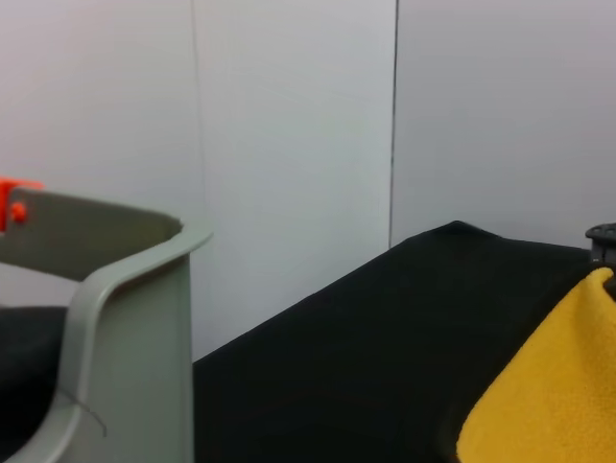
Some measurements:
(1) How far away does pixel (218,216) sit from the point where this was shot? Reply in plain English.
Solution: Looking through the camera, pixel (218,216) is about 575 mm away.
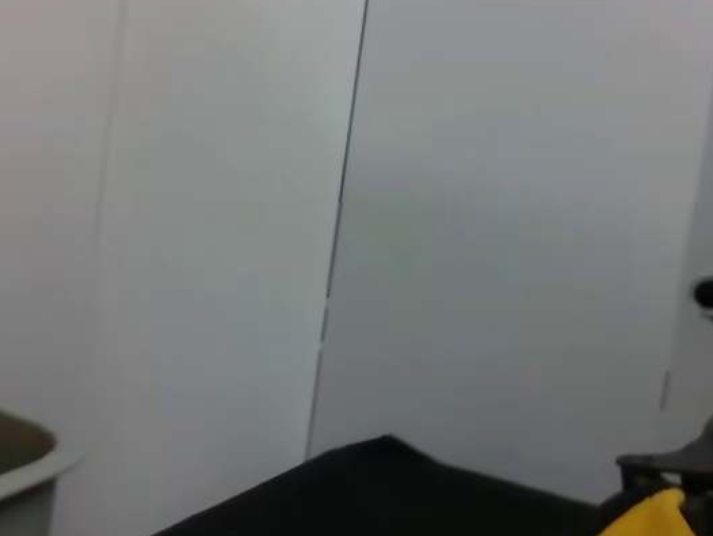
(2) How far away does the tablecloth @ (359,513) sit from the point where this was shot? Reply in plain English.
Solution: Looking through the camera, the tablecloth @ (359,513) is about 780 mm away.
